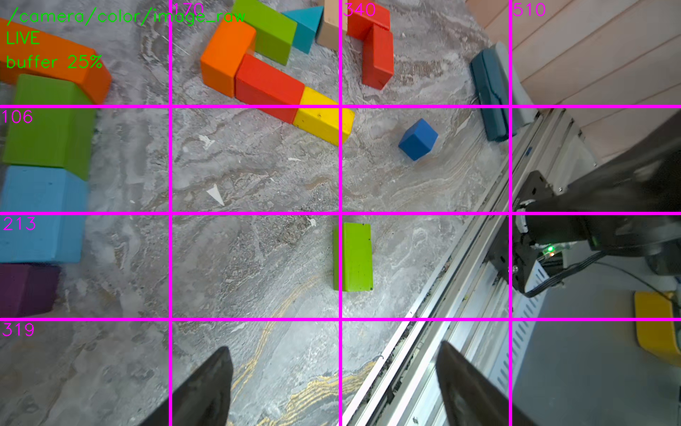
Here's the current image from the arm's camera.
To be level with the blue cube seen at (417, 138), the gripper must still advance 23.2 centimetres.
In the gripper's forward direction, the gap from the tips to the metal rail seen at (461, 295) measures 16.4 centimetres.
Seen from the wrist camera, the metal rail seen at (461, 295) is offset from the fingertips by 16.0 centimetres right.
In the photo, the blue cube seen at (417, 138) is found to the right of the gripper.
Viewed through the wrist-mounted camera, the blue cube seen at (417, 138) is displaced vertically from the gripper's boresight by 3.8 centimetres up.
